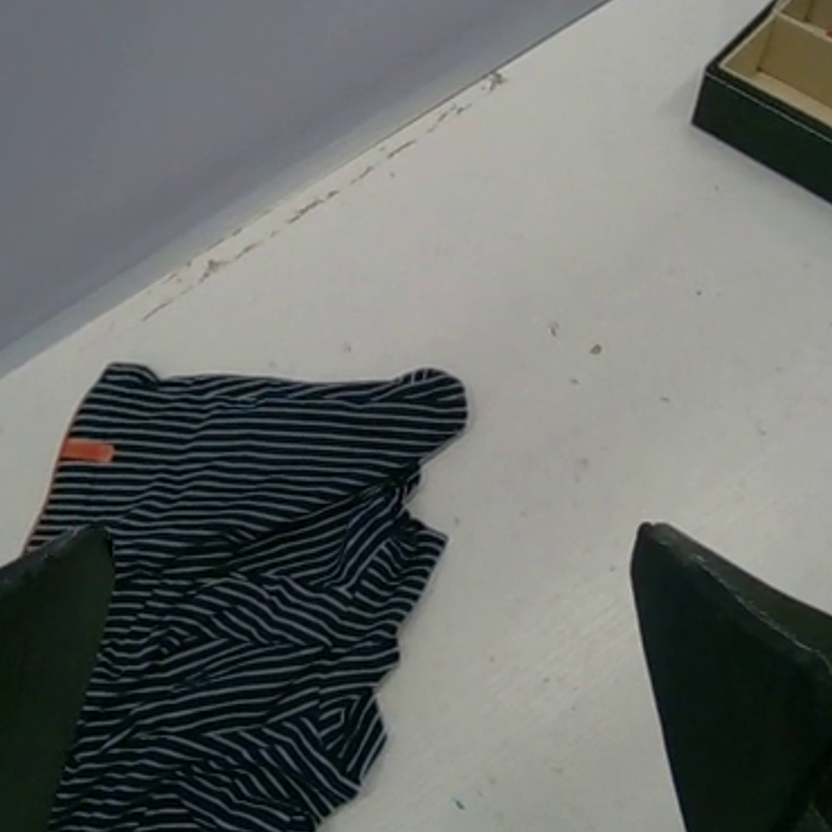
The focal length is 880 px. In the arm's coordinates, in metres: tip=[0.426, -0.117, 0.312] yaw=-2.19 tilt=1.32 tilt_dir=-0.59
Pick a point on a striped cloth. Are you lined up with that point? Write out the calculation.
Striped cloth: pixel (270, 554)
Spot straight below the gripper: (471, 736)
Offset right in the image ≈ -0.101 m
Offset up in the image ≈ 0.090 m
Image right, in the arm's axes = (cos(yaw), sin(yaw)) = (cos(-2.19), sin(-2.19)) = (-0.580, -0.814)
Image up, in the arm's axes = (-sin(yaw), cos(yaw)) = (0.814, -0.580)
Move = offset right × image right + offset up × image up = -0.101 × (-0.580, -0.814) + 0.090 × (0.814, -0.580) = (0.132, 0.030) m
Goal = tip + move = (0.426, -0.117) + (0.132, 0.030) = (0.558, -0.087) m
Distance to move = √(0.132² + 0.030²) = 0.135 m
Lined up (within 0.02 m)? 0.135 ≥ 0.02, so no
